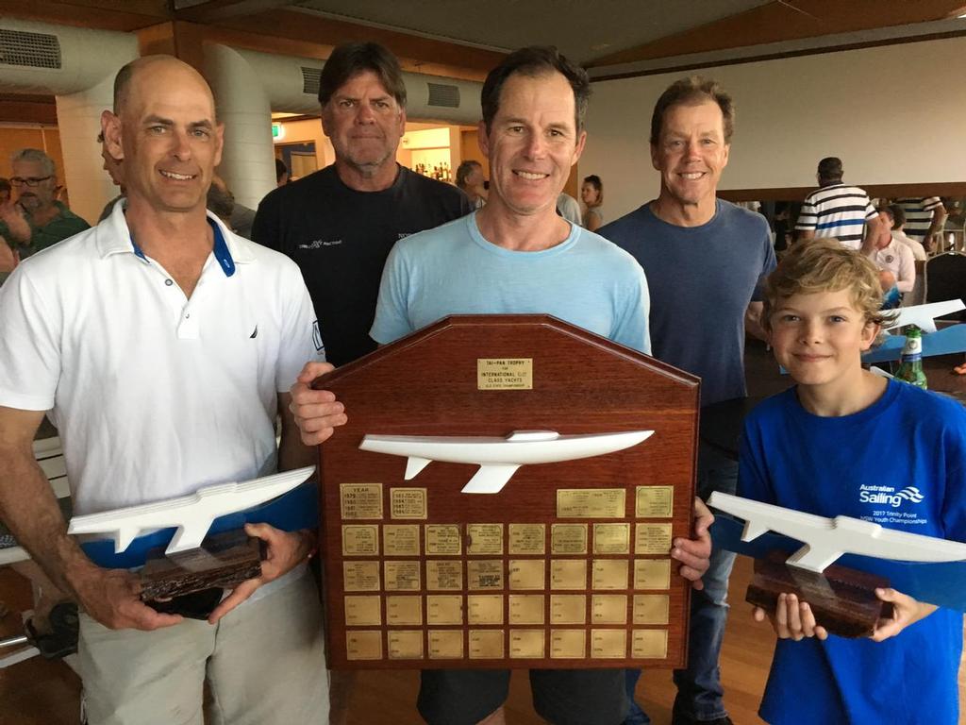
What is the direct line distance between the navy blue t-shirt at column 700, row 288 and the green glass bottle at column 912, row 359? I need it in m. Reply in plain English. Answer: 0.46m or so.
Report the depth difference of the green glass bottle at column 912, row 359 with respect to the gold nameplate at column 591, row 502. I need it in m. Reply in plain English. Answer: That's about 0.60m.
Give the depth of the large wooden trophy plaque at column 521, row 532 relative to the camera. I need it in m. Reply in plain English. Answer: It's about 1.48m away.
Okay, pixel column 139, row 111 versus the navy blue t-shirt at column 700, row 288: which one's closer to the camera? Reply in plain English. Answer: The closer one is pixel column 139, row 111.
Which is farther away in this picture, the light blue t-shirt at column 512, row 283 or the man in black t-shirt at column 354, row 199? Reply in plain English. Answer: Farther: the man in black t-shirt
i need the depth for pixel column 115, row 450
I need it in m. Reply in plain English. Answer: It's 1.54m away.
